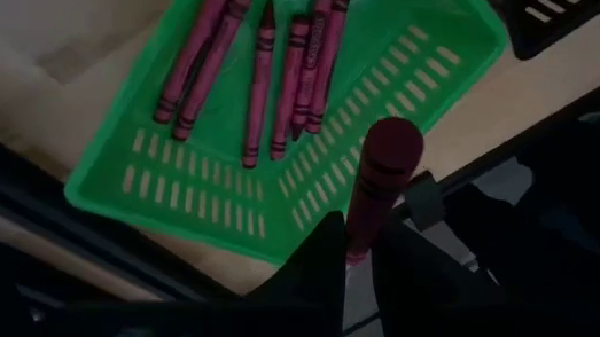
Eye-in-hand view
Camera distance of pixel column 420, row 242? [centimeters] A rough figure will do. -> 8 cm.
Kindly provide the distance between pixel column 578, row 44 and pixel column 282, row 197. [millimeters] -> 213 mm.
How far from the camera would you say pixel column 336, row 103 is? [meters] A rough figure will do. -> 0.21 m.
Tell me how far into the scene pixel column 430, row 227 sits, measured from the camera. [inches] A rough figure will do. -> 12 in.
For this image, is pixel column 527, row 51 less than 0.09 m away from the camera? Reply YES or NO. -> NO.
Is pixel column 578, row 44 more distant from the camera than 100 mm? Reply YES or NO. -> YES.
